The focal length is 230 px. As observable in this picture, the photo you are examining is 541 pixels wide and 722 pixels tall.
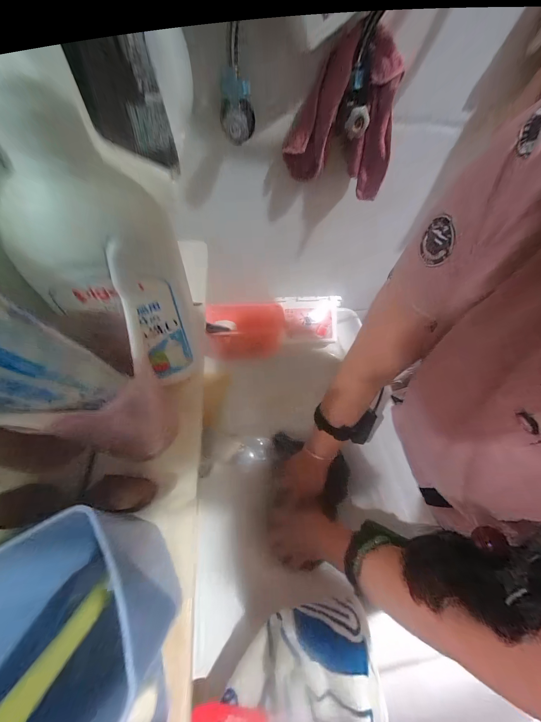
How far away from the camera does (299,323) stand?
0.56 meters

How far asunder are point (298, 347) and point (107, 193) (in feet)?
1.57

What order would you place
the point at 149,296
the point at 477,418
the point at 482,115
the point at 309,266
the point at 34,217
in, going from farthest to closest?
1. the point at 309,266
2. the point at 482,115
3. the point at 477,418
4. the point at 149,296
5. the point at 34,217

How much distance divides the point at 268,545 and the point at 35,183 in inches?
22.97

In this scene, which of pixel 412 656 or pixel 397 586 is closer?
pixel 397 586

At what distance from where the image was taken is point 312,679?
263 mm

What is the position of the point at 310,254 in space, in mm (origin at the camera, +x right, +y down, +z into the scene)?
(99, -262, 570)

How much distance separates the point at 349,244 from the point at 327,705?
2.406 ft

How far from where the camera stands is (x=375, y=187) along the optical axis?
374 mm

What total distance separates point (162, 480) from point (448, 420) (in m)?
0.28

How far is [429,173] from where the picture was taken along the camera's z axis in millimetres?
432

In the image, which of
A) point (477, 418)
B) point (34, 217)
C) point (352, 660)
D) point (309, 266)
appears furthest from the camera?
point (309, 266)

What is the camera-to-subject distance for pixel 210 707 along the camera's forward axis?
0.847ft

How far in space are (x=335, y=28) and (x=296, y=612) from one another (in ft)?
2.30

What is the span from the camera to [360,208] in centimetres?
47.1

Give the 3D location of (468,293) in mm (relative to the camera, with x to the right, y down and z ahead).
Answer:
(166, -56, 195)

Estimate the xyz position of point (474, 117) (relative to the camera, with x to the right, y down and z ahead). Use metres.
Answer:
(0.329, -0.393, 0.375)

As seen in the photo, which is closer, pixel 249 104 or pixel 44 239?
pixel 44 239

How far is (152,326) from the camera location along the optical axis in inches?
7.05

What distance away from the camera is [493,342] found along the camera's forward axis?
188mm

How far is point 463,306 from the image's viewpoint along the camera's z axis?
20.3 cm

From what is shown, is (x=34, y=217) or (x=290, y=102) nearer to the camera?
(x=34, y=217)

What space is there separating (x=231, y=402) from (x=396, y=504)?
388 mm
